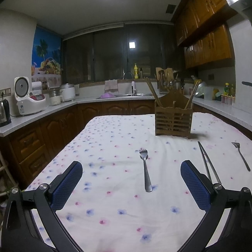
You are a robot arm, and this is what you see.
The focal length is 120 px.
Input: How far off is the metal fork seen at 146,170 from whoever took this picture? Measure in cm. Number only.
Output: 27.2
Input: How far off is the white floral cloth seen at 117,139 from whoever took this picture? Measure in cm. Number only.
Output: 44.9
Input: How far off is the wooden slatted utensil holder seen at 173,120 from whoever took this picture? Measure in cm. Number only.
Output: 42.2
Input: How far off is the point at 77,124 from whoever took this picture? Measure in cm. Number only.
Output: 154.5
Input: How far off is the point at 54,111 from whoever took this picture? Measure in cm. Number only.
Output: 107.2
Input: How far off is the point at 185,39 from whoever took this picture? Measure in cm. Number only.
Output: 125.5
